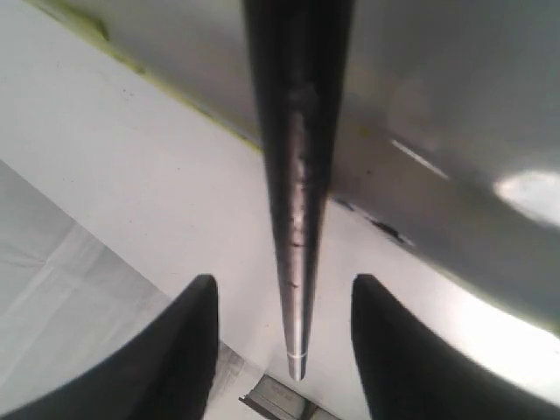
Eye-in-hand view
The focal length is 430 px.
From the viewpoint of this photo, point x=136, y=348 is 3.2 inches away.
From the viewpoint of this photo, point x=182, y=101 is 3.6 inches away.
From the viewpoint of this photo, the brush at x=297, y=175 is 3.4 inches away.
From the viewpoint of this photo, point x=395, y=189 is 3.3 inches away.
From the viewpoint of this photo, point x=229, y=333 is 22.3 inches away.
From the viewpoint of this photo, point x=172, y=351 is 3.1 inches away.
